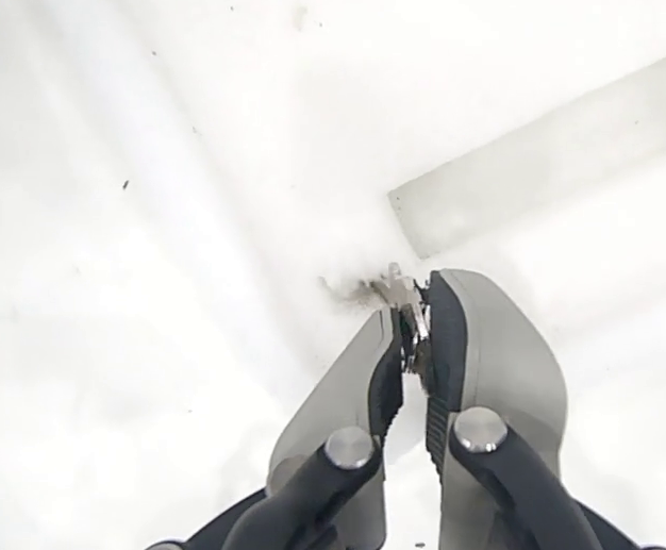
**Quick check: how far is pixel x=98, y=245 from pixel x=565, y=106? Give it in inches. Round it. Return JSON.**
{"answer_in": 6}

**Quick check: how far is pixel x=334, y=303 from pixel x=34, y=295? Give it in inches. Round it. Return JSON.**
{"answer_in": 4}

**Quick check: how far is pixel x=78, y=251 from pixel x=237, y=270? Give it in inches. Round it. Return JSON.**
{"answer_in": 2}

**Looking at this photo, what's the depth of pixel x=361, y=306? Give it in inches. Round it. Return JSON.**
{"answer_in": 7}

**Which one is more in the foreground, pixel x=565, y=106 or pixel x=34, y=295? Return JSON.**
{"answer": "pixel x=565, y=106"}

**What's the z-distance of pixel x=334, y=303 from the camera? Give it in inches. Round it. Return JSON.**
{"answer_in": 7}

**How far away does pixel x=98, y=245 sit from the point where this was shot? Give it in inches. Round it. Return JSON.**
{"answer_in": 8}

